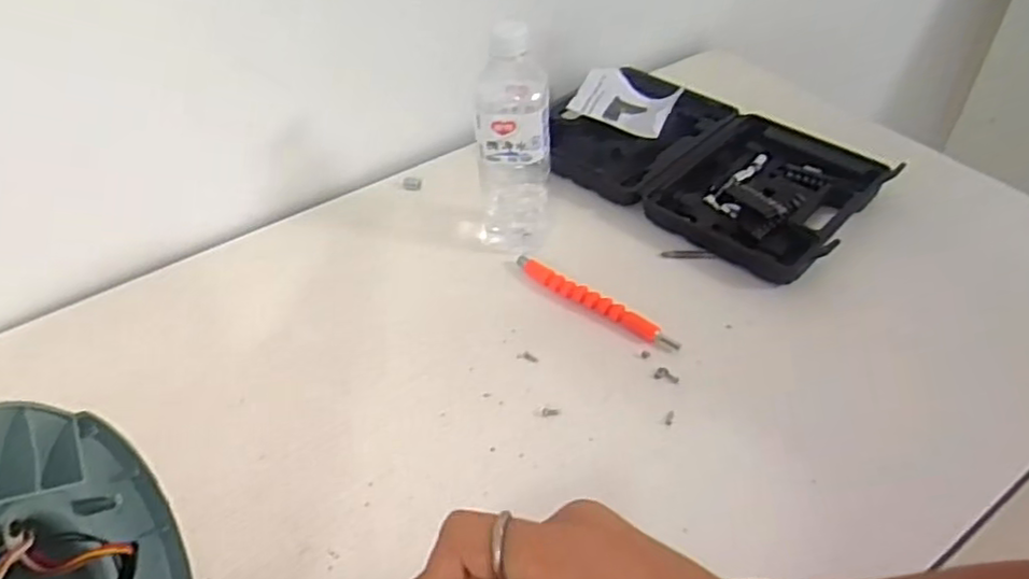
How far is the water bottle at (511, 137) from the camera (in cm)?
63.2
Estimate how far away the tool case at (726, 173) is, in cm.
75.2
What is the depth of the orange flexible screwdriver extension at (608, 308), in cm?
63.4
